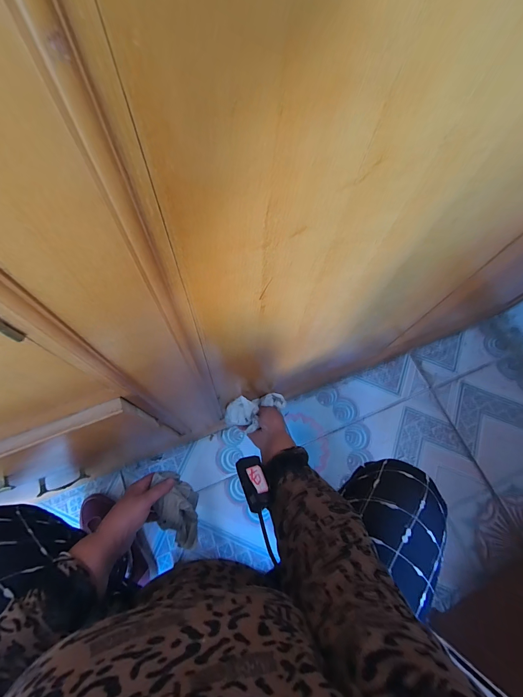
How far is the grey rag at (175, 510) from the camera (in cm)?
46.3
